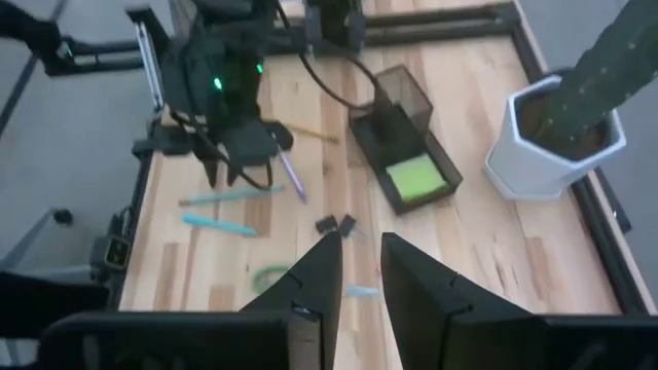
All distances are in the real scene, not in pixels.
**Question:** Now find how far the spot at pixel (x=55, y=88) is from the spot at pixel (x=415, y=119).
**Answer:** Estimated: 91 inches.

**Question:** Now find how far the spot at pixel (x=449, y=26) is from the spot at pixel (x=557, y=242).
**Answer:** Estimated: 19 inches.

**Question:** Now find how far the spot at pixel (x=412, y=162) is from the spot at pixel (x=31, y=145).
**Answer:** Estimated: 83 inches.

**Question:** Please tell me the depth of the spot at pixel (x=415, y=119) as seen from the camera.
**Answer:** Close to 20 inches.

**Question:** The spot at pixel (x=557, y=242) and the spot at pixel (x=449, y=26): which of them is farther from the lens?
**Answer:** The farther one is the spot at pixel (x=449, y=26).

